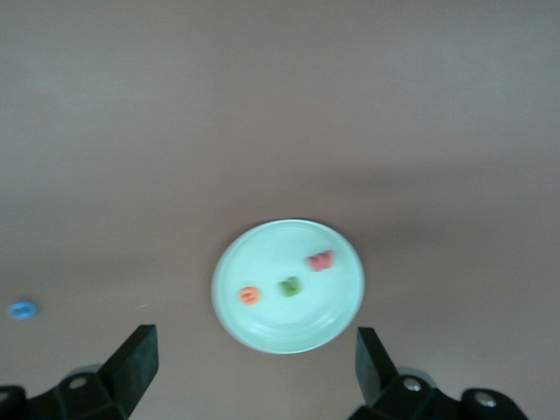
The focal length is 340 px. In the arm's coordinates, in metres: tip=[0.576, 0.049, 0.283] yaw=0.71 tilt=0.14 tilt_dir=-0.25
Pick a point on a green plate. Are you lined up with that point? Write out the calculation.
Green plate: pixel (289, 333)
Going straight down, the gripper lands at: (253, 207)
Offset right in the image ≈ 0.045 m
Offset up in the image ≈ -0.189 m
Image right, in the arm's axes = (cos(yaw), sin(yaw)) = (cos(0.71), sin(0.71)) = (0.758, 0.652)
Image up, in the arm's axes = (-sin(yaw), cos(yaw)) = (-0.652, 0.758)
Move = offset right · image right + offset up · image up = 0.045 · (0.758, 0.652) + (-0.189) · (-0.652, 0.758) = (0.157, -0.114) m
New position = tip + move = (0.576, 0.049) + (0.157, -0.114) = (0.733, -0.065) m
Distance to move = √(0.157² + (-0.114)²) = 0.194 m
Lined up (within 0.02 m)? 0.194 ≥ 0.02, so no
